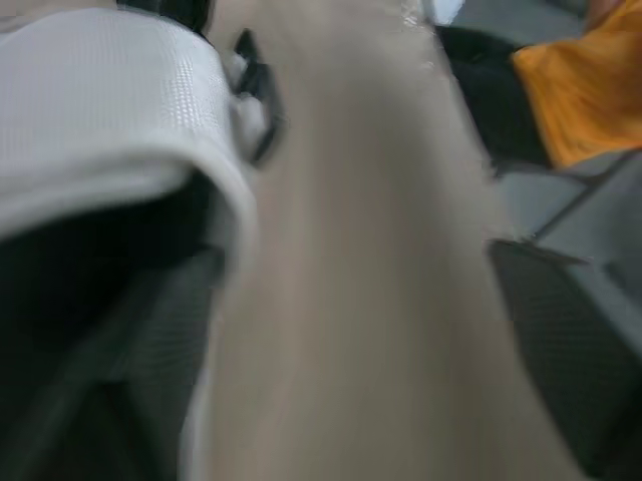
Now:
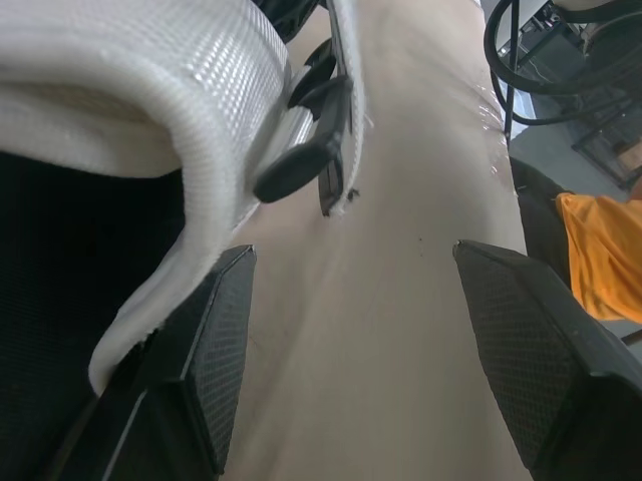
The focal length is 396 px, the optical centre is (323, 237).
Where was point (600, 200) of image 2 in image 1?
[556, 46]
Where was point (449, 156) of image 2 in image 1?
[381, 68]
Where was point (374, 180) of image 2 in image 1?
[320, 118]
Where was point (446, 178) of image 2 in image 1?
[384, 90]
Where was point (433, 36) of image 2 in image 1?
out of view
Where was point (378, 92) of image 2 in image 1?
[298, 33]
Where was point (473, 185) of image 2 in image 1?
[411, 86]
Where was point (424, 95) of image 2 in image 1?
[342, 16]
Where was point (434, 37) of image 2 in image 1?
out of view
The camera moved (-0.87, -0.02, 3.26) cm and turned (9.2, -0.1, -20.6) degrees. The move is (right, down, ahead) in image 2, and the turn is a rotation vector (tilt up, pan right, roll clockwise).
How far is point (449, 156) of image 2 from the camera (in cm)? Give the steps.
Same point in image 1: (381, 68)
Lens distortion: small
Corrected for the turn = (381, 68) rotated by (-9.2, 0.1, 20.6) degrees = (421, 167)
Shift in x = 421 - 449 = -28 px
Pixels from centre = 421 - 323 = 98 px
Depth = (focal length × move right - pixels from centre × move ahead) / shift = (396 × (-0.87) - 98 × 3.26) / (-28) = (-344.52 - 319.48) / (-28) = -664 / (-28) = 23.7 cm
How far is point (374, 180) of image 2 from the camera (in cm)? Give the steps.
Same point in image 1: (320, 118)
Lens distortion: small
Corrected for the turn = (320, 118) rotated by (-9.2, 0.1, 20.6) degrees = (350, 190)
Shift in x = 350 - 374 = -24 px
Pixels from centre = 350 - 323 = 27 px
Depth = (focal length × move right - pixels from centre × move ahead) / shift = (396 × (-0.87) - 27 × 3.26) / (-24) = (-344.52 - 88.02) / (-24) = -432.54 / (-24) = 18.0 cm
